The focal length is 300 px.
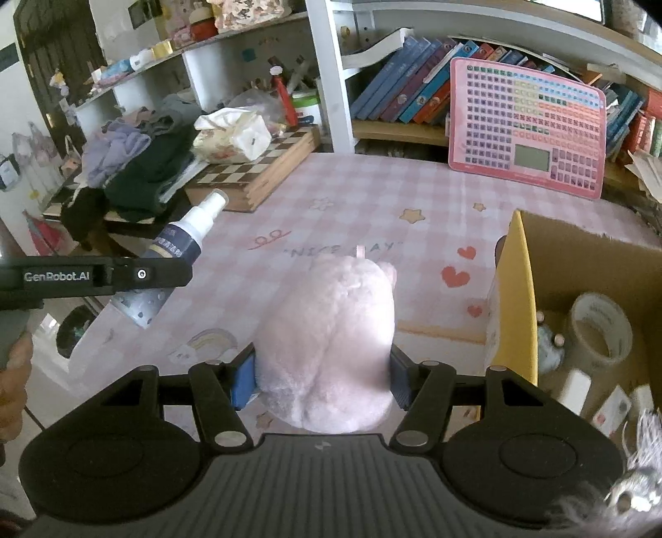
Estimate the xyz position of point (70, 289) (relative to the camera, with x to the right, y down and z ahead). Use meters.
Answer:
(-0.110, 0.006, 0.104)

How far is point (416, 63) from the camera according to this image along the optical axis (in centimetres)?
48.0

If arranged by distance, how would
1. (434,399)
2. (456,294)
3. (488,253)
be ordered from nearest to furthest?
(434,399) < (456,294) < (488,253)

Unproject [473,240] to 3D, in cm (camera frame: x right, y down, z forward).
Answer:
(20.3, -4.7, 37.2)

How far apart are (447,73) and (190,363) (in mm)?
643

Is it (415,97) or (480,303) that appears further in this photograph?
(415,97)

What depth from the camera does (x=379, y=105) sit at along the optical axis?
58.0cm

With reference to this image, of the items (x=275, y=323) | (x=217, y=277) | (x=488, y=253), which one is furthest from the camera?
(x=217, y=277)

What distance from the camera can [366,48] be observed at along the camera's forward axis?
461 mm

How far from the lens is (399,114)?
0.575 meters

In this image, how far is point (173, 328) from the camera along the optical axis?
0.349m

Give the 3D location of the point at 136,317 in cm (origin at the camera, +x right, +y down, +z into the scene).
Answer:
(-11.4, 2.6, 16.8)

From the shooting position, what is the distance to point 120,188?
54.5 centimetres

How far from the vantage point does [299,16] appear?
46.1cm

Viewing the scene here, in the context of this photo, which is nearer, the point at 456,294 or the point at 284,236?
the point at 456,294

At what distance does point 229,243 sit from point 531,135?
0.549m

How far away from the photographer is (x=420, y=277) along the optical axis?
0.344m

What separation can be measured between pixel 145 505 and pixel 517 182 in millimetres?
604

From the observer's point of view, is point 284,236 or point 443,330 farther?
point 284,236

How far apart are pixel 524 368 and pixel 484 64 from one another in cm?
52.7

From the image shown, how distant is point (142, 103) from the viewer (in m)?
0.880

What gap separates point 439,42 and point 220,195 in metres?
0.530

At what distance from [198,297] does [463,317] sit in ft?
1.047
